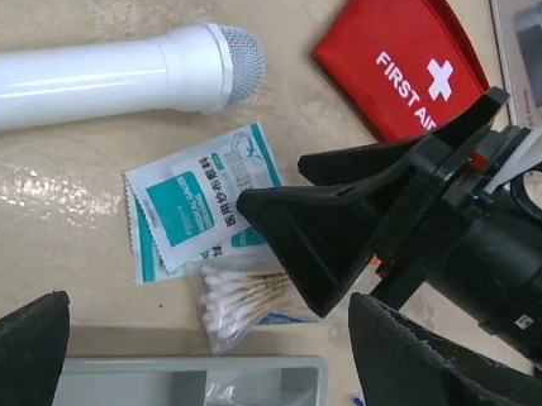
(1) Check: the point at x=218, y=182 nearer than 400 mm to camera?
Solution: yes
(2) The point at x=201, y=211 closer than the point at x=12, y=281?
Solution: no
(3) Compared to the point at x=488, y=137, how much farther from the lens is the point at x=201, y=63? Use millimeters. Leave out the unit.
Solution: 34
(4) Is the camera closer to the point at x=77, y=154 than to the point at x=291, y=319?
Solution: yes
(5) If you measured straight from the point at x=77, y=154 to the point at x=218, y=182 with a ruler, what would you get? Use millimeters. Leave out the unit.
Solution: 83
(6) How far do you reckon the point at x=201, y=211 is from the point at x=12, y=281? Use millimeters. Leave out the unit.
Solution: 107
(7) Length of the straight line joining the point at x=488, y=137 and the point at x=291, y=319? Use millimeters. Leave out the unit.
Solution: 167
